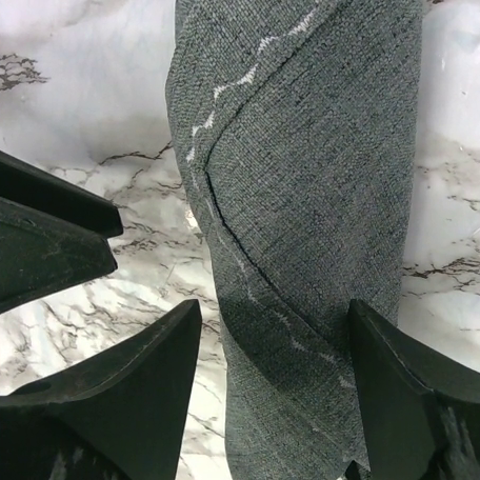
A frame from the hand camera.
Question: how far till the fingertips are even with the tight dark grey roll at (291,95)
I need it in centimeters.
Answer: 2.6

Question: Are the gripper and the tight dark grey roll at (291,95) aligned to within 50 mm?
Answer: nope

